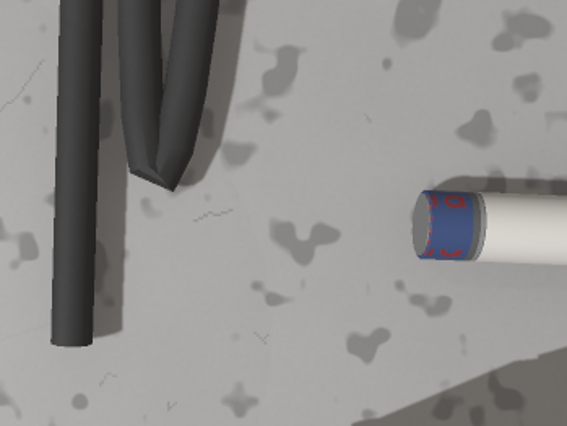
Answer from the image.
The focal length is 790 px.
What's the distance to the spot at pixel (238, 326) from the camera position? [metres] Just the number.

0.12

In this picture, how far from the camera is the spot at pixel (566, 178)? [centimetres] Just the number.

13

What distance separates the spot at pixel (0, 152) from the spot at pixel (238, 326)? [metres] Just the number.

0.05

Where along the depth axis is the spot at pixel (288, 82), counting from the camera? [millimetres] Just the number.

125

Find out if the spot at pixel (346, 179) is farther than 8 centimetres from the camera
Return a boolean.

True

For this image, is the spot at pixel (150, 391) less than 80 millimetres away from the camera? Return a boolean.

False

